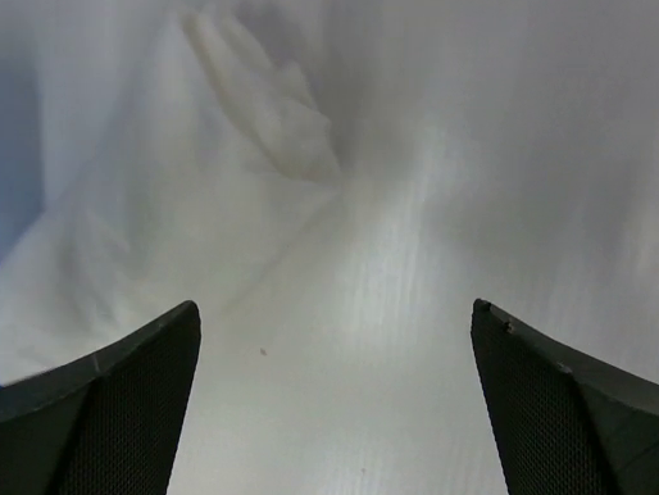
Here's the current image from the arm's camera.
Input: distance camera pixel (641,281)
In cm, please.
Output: 19.0 cm
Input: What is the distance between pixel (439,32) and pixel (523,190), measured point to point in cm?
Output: 7.4 cm
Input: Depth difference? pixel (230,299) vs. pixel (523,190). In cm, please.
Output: 7.0 cm
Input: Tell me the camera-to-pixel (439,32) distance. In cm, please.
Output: 20.6 cm
